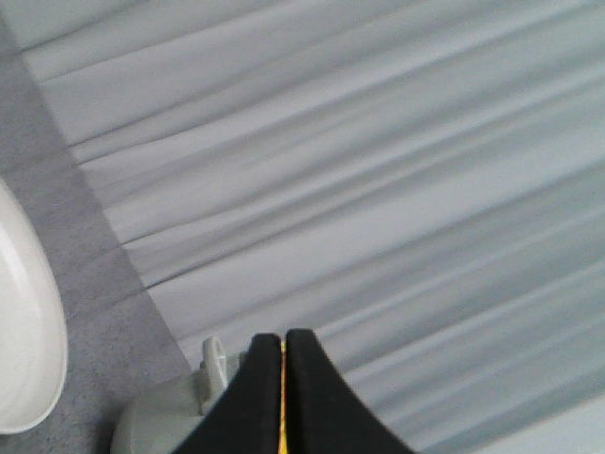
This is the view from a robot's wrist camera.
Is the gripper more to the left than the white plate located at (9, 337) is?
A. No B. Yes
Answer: A
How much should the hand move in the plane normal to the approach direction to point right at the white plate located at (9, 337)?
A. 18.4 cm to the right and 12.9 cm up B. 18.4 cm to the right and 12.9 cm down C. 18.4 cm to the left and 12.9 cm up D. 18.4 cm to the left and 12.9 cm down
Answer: D
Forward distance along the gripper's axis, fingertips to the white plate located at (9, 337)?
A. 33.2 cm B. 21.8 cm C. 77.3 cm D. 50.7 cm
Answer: B
